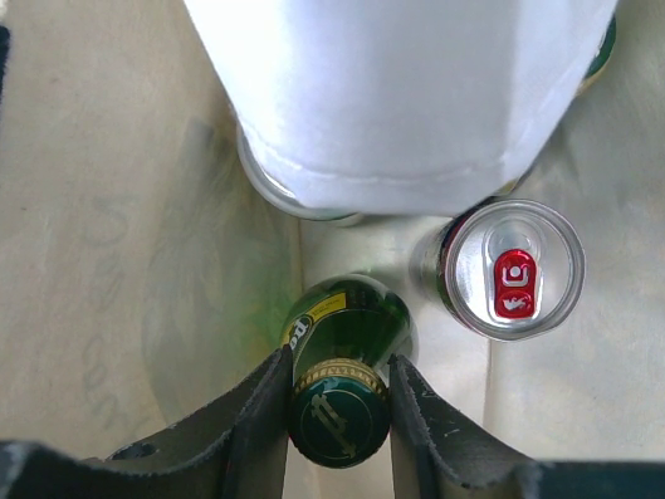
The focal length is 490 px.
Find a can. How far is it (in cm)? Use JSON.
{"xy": [503, 267], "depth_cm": 17.7}
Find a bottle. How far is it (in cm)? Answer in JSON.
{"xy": [348, 323], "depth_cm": 19.7}
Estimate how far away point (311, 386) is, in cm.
11.2
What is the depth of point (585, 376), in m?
0.24
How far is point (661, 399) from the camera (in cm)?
20.1
